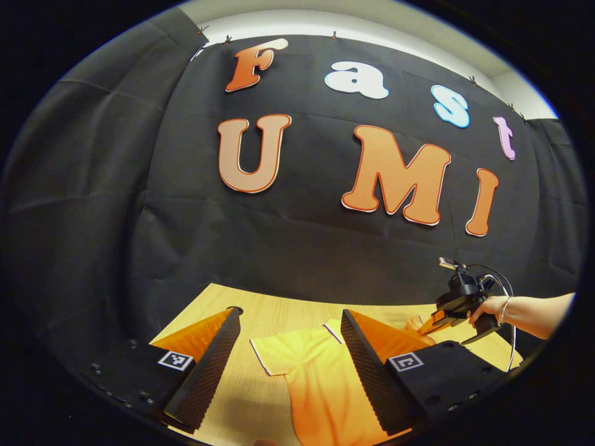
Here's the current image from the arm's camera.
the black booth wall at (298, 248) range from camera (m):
0.66
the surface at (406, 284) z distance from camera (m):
0.64
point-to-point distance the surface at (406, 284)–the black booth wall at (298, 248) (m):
0.45
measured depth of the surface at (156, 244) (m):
0.65
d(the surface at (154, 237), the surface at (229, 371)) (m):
0.63
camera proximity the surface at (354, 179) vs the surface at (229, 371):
surface at (229, 371)
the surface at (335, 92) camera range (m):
0.56
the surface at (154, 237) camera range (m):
0.64
